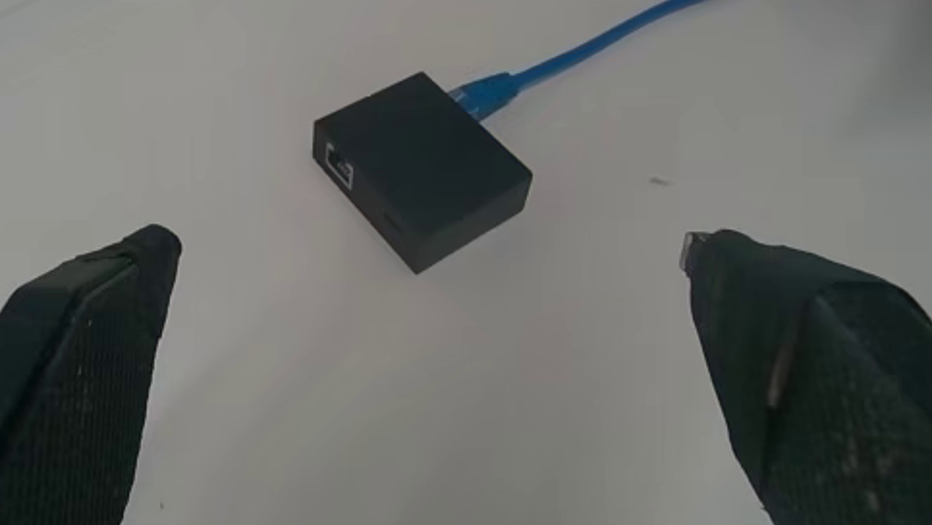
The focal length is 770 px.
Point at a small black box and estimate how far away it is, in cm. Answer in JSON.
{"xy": [419, 168], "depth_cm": 21.7}
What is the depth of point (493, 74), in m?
0.268
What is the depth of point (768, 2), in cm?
29.9
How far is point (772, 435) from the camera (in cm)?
7.9
